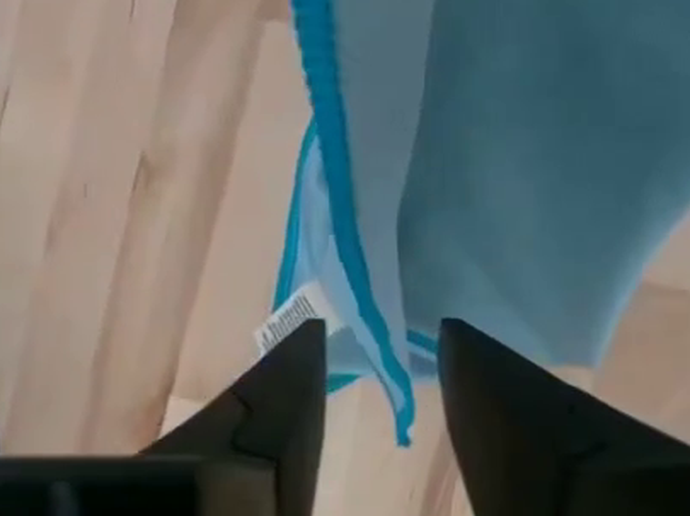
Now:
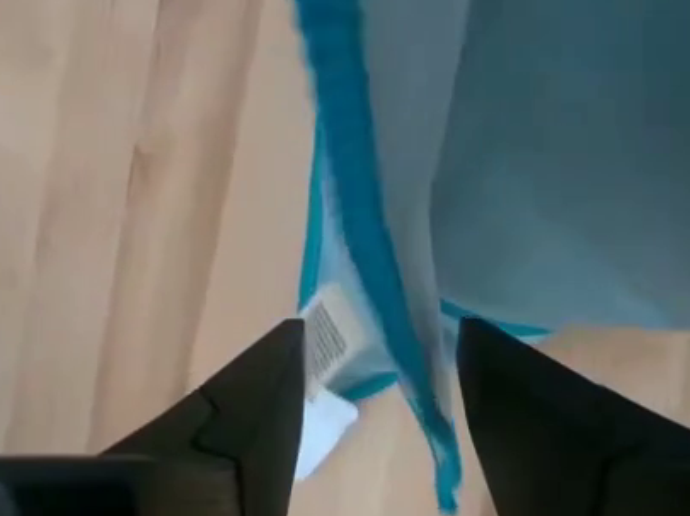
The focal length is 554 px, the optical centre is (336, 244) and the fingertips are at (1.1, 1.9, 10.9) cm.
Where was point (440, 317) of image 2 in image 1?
[403, 326]
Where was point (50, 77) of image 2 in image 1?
[69, 85]
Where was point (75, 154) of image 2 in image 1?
[87, 157]
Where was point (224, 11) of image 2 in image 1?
[230, 37]
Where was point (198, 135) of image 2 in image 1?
[199, 147]
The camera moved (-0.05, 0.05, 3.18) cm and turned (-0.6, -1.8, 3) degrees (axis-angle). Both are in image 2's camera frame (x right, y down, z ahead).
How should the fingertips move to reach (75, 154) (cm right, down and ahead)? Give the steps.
In image 1: (87, 157)
Lens distortion: small
With the camera's turn undone = (87, 157) rotated by (0.6, 1.8, -3) degrees = (103, 165)
Shift in x = 103 - 75 = 28 px
Pixels from centre = 103 - 336 = -233 px
Depth = (focal length * move right - pixels from centre * move ahead) / shift = (554 * (-0.05) - (-233) * 3.18) / 28 = (-27.7 - (-740.94)) / 28 = 713.24 / 28 = 25.5 cm
Right of the camera = (x - centre x) * depth / focal length = (75 - 336) * 25.5 / 554 = -12.0 cm
Down from the camera = (y - centre y) * depth / focal length = (154 - 244) * 25.5 / 554 = -4.1 cm
From the fingertips = (right, down, depth) - fingertips = (-12.0, -4.1, 25.5) - (1.1, 1.9, 10.9) = (-13.1, -6.0, 14.6) cm
Between the fingers? no
